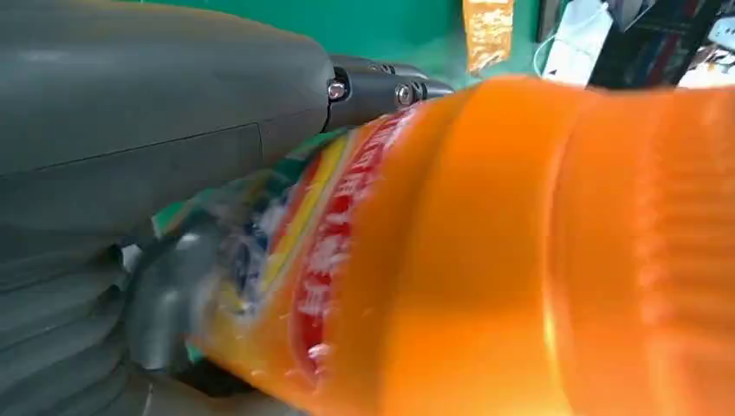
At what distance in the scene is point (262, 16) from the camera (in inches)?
10.19

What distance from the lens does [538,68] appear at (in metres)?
0.711

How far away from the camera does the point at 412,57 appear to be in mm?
398

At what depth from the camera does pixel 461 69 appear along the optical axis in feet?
1.593

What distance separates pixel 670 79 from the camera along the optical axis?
1.512 m

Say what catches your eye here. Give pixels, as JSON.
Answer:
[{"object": "bottle", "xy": [520, 261]}]
